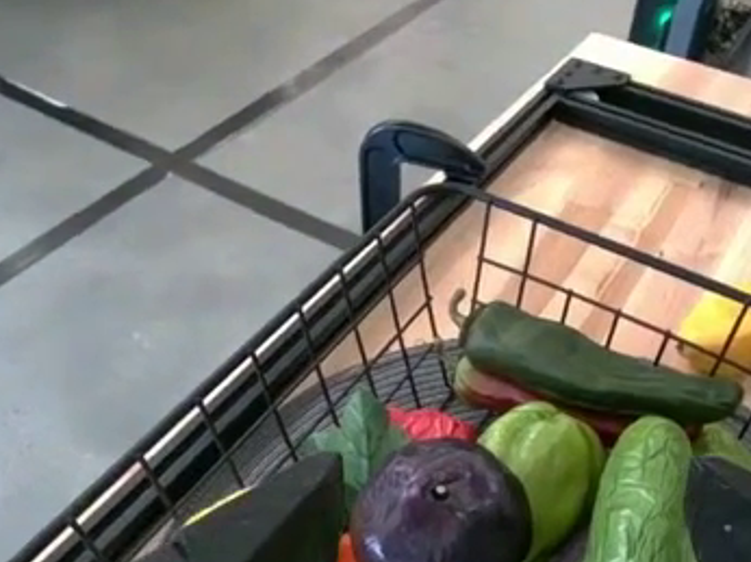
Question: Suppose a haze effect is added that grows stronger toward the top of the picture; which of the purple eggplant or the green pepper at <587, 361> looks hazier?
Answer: the green pepper

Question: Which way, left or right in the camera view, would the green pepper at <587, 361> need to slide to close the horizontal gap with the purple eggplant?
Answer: left

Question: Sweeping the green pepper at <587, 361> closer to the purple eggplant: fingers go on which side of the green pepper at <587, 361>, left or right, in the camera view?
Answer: right

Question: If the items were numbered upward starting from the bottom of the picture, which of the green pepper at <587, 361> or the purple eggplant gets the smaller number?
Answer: the purple eggplant

